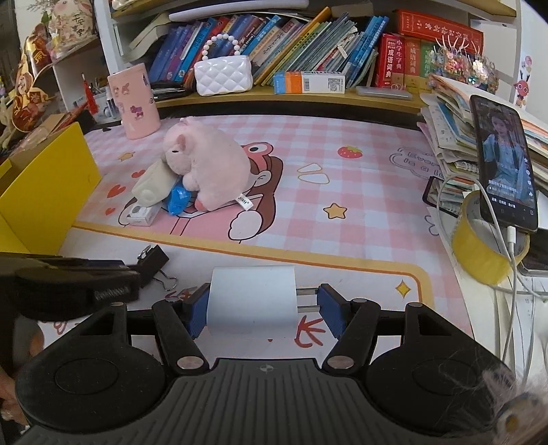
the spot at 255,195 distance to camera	30.2 cm
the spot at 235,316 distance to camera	11.8 cm
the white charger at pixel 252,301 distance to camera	12.3 cm
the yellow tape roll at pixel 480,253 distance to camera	17.2 cm
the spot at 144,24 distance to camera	48.9 cm
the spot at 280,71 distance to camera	49.4 cm
